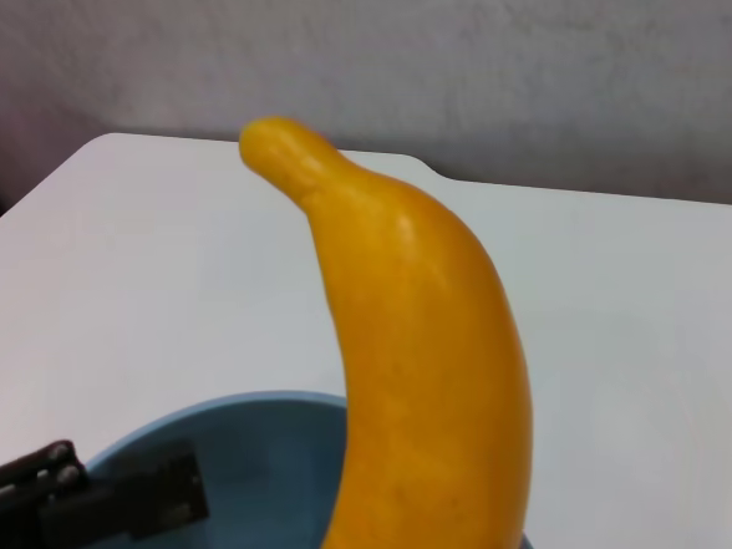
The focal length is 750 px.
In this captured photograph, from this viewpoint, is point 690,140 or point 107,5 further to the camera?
point 107,5

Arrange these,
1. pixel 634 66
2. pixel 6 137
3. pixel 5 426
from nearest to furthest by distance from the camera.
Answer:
pixel 634 66
pixel 5 426
pixel 6 137

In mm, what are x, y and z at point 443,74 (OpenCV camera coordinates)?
(54, -139, 524)

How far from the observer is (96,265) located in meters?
0.63

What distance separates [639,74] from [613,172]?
0.08 metres

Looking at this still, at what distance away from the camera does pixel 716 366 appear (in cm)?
37.6

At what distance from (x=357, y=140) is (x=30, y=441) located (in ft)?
1.09

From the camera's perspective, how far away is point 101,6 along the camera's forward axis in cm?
66.4

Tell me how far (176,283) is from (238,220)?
0.07 m

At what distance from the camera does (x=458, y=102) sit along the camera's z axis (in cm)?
53.8

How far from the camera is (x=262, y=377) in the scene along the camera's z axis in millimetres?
472

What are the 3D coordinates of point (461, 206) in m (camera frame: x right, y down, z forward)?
(0.067, -0.048, 0.531)

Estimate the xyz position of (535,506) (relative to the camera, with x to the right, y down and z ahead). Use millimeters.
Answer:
(79, 108, 353)

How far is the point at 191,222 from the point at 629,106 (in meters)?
0.35

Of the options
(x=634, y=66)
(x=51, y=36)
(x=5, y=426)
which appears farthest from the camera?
(x=51, y=36)

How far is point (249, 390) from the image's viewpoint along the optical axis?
1.552ft

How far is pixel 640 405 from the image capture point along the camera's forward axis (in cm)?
37.3

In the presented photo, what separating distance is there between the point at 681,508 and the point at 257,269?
1.081 feet

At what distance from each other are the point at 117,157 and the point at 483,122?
0.41 m

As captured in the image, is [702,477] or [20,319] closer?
[702,477]

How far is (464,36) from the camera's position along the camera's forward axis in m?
0.49

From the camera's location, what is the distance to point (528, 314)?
43.9 cm

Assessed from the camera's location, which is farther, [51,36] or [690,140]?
[51,36]
